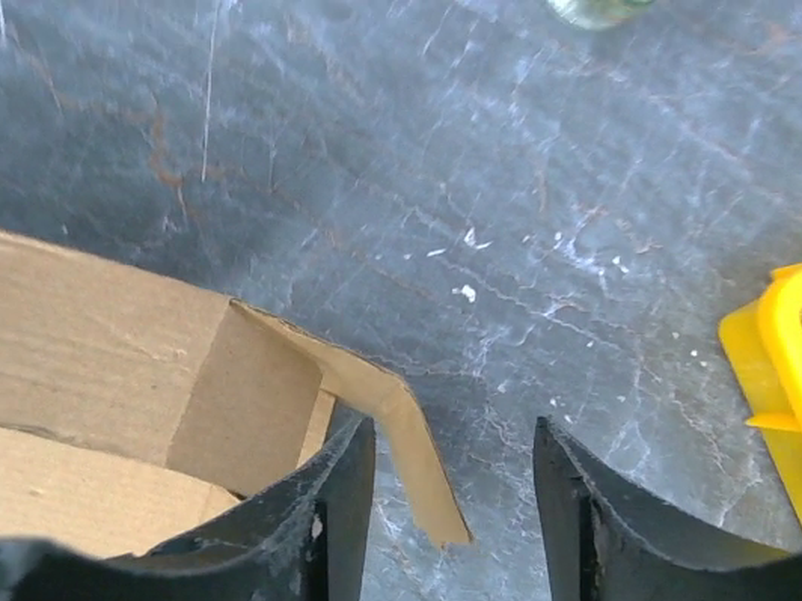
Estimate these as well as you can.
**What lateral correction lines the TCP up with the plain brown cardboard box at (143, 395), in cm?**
left: 7.8 cm

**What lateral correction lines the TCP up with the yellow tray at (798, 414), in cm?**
right: 14.1 cm

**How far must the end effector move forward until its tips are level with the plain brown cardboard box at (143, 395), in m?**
approx. 0.008 m

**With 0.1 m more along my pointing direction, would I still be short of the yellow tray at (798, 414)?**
no

